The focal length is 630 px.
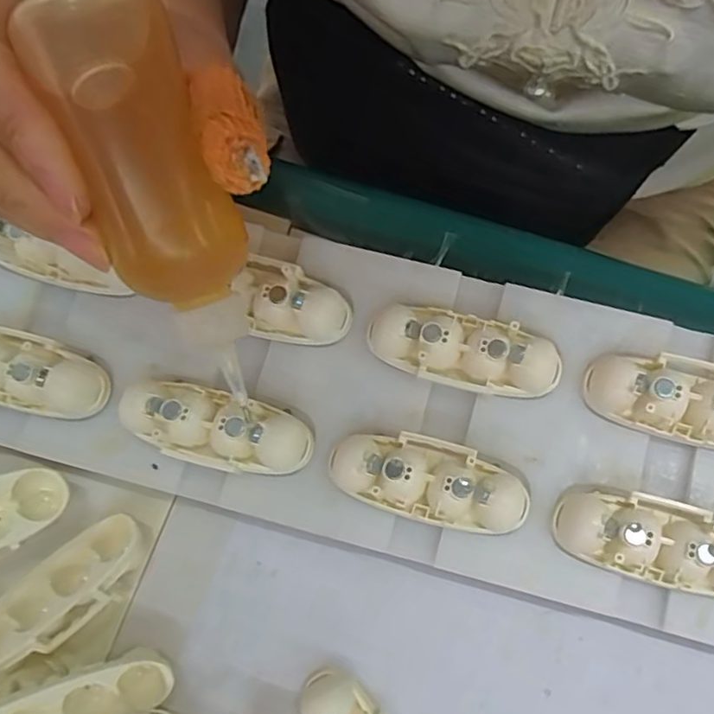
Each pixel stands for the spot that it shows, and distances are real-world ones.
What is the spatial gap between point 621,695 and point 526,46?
0.240 meters

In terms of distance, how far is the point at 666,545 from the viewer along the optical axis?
0.589 ft

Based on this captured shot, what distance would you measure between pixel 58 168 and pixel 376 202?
0.125 m

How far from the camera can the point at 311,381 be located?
221mm

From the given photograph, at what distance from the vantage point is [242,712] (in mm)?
212

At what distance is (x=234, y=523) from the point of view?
231 millimetres

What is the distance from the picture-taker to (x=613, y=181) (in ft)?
1.073

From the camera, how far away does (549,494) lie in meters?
0.198

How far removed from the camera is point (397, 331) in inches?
8.09

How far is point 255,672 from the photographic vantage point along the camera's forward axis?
0.215m

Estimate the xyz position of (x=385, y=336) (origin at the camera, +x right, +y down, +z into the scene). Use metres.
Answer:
(0.010, -0.006, 0.207)

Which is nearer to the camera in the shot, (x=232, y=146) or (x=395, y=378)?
(x=232, y=146)

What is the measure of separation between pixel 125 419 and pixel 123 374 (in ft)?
0.065

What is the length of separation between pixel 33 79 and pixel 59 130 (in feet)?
0.040

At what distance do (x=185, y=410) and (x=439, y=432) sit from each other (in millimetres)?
83

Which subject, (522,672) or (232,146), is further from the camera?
(522,672)

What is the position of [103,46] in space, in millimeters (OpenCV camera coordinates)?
(-57, -70, 157)

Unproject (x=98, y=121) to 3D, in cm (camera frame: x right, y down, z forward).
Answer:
(-5.9, -5.4, 15.7)

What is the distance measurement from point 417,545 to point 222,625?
0.076 meters

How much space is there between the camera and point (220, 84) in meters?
0.168

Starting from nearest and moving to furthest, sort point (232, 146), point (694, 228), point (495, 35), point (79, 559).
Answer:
point (232, 146)
point (79, 559)
point (495, 35)
point (694, 228)

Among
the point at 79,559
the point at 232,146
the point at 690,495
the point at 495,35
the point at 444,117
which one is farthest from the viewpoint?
the point at 444,117
